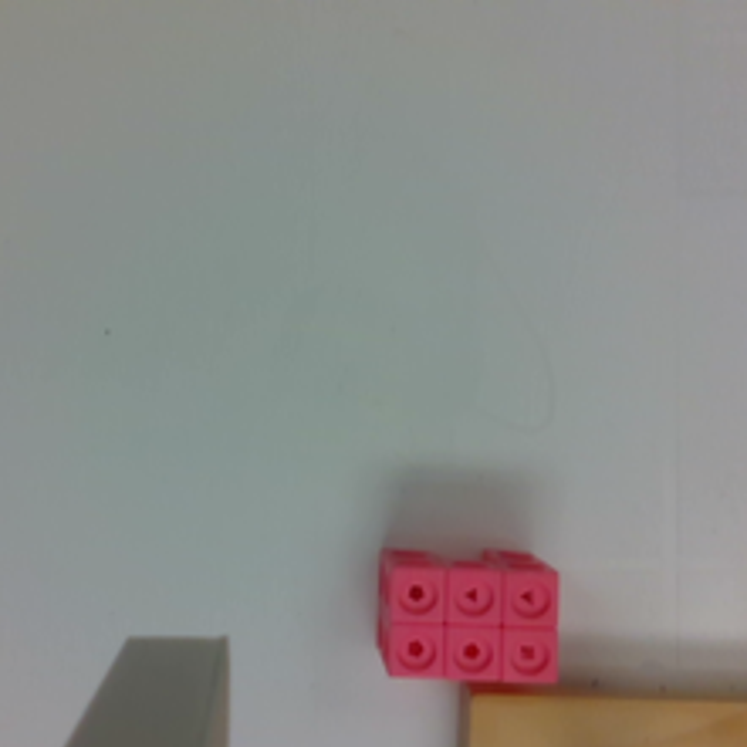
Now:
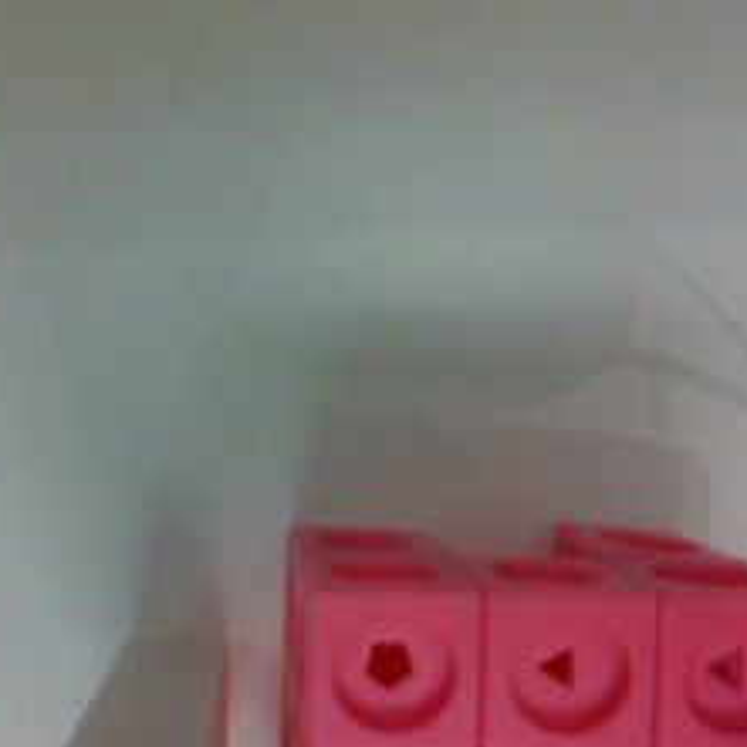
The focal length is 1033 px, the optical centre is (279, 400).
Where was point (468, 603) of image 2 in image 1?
[441, 573]
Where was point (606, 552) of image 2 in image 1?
[495, 559]
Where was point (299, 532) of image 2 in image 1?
[385, 550]
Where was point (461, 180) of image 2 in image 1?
[446, 419]
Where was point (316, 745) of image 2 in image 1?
[393, 618]
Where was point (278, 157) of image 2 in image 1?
[377, 410]
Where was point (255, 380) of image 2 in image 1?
[368, 493]
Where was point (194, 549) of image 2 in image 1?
[344, 556]
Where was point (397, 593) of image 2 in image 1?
[418, 569]
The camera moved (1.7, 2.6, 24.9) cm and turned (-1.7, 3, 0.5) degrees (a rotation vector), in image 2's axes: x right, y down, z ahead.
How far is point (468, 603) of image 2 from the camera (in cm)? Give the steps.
Match in image 1: (441, 573)
Lens distortion: small
Corrected for the turn = (441, 573) rotated by (1.7, -3, -0.5) degrees = (387, 539)
Shift in x = 387 - 468 = -81 px
Pixels from centre = 387 - 279 = 108 px
Depth = (focal length * move right - pixels from centre * move ahead) / shift = (1033 * 1.7 - 108 * 24.9) / (-81) = (1756.1 - 2689.2) / (-81) = -933.1 / (-81) = 11.5 cm
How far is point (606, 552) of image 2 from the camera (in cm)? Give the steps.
Match in image 1: (495, 559)
Lens distortion: small
Corrected for the turn = (495, 559) rotated by (1.7, -3, -0.5) degrees = (440, 525)
Shift in x = 440 - 606 = -166 px
Pixels from centre = 440 - 279 = 161 px
Depth = (focal length * move right - pixels from centre * move ahead) / shift = (1033 * 1.7 - 161 * 24.9) / (-166) = (1756.1 - 4008.9) / (-166) = -2252.8 / (-166) = 13.6 cm
